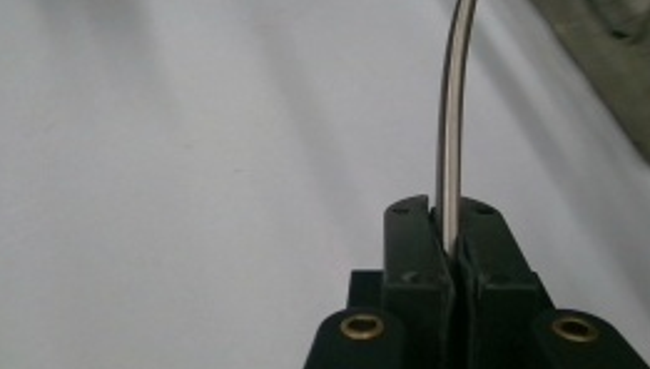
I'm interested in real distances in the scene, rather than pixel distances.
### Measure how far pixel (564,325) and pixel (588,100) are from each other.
14.4 centimeters

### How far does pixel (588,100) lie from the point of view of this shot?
18.9 centimeters

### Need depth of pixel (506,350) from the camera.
7.4 centimeters

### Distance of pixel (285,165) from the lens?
19.8 centimeters

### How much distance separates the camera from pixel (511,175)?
18.3 centimeters

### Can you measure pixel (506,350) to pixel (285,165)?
13.4 centimeters

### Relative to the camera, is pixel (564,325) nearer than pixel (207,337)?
Yes

